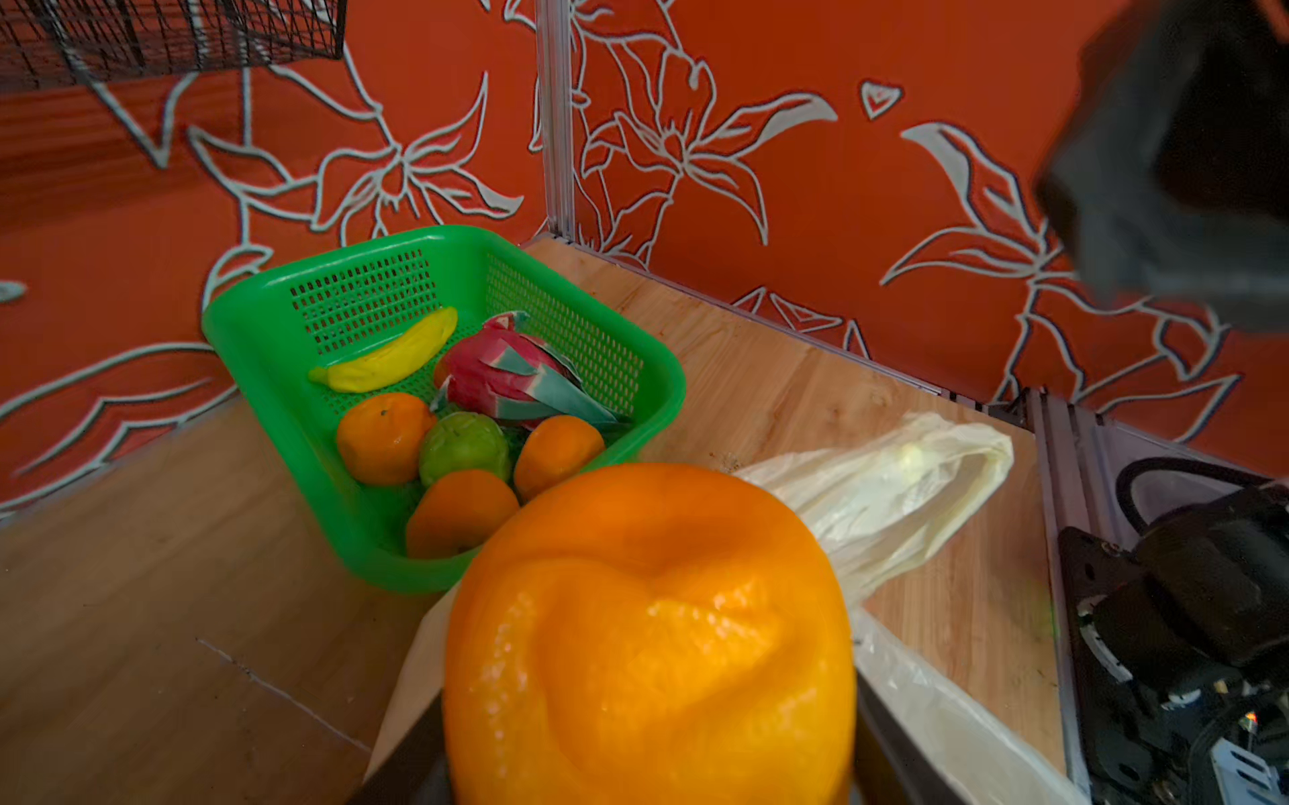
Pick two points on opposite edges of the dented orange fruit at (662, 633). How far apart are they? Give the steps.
Physical span ≈ 6.3 cm
Opposite edges: (448, 633), (850, 633)
Apparent span = 850 - 448 = 402 px
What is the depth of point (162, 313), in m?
0.393
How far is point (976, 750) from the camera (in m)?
0.193
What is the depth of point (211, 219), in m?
0.399
